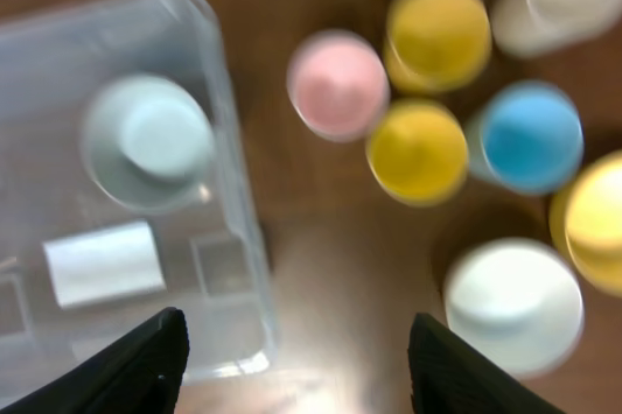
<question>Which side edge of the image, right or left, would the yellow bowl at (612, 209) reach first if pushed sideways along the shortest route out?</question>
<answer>right</answer>
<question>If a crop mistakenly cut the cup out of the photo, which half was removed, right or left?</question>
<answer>right</answer>
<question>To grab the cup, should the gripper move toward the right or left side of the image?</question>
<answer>right</answer>
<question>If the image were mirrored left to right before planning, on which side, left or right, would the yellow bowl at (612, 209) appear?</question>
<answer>left</answer>
